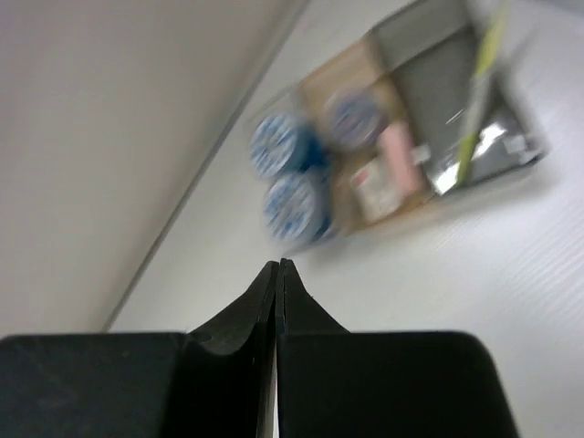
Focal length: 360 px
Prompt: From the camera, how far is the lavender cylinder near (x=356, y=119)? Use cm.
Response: 32.9 centimeters

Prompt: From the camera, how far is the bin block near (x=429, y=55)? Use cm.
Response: 34.0 centimeters

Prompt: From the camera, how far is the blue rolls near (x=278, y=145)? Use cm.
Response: 34.7 centimeters

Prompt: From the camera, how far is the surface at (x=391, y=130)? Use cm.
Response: 31.5 centimeters

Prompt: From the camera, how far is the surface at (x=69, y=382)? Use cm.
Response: 3.1 centimeters

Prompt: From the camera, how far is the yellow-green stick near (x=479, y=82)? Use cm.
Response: 27.2 centimeters

